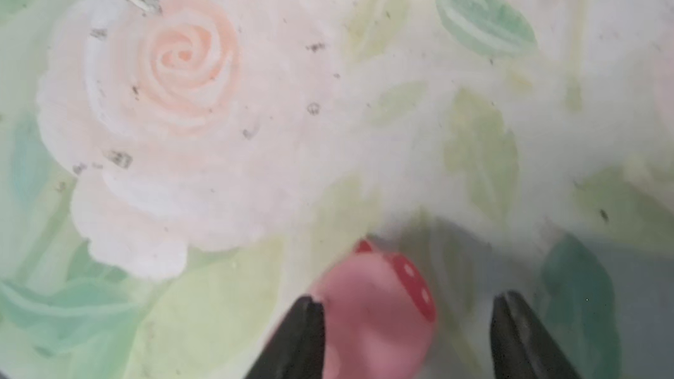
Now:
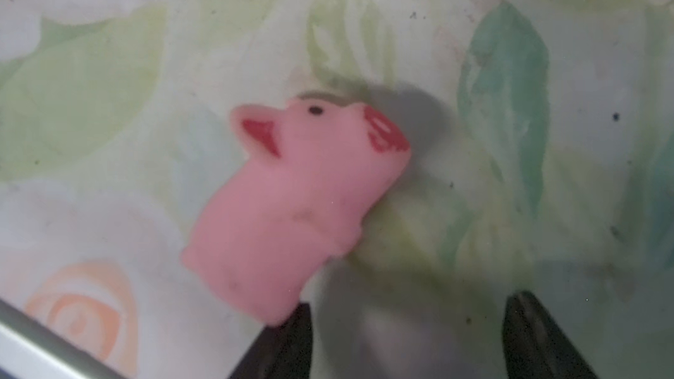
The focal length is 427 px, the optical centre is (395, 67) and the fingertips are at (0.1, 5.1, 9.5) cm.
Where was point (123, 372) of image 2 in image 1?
out of view
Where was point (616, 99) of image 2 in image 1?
out of view
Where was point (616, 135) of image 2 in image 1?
out of view
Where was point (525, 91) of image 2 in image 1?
[594, 321]
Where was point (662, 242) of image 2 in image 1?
out of view
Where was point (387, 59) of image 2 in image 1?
[468, 287]
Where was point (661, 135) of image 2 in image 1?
out of view
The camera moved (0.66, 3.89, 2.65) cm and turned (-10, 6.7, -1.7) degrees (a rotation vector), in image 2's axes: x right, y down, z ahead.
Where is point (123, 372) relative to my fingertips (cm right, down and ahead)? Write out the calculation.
In image 1: out of view, so can't triangulate
Depth ≈ 10.3 cm
Right of the camera ≈ -6.6 cm
Down from the camera ≈ 6.9 cm
From the fingertips = (right, down, depth) - fingertips = (-6.6, 6.9, 10.3) - (0.1, 5.1, 9.5) = (-6.7, 1.8, 0.8) cm
Would closing now pinch that exact spot? no
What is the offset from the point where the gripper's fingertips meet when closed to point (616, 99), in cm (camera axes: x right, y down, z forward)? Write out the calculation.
In image 1: out of view, so can't triangulate
Depth ≈ 10.4 cm
Right of the camera = (x - centre x) · depth / focal length = (616 - 395) · 10.4 / 427 = 5.4 cm
Down from the camera = (y - centre y) · depth / focal length = (99 - 67) · 10.4 / 427 = 0.8 cm
From the fingertips = (right, down, depth) - fingertips = (5.4, 0.8, 10.4) - (0.1, 5.1, 9.5) = (5.3, -4.3, 0.9) cm
Would closing now pinch that exact spot? no
